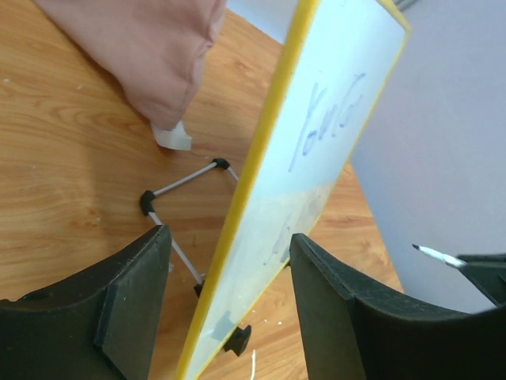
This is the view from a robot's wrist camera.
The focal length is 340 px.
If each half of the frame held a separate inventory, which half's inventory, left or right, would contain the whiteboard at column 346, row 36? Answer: Right.
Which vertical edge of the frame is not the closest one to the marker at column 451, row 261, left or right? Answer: Left.
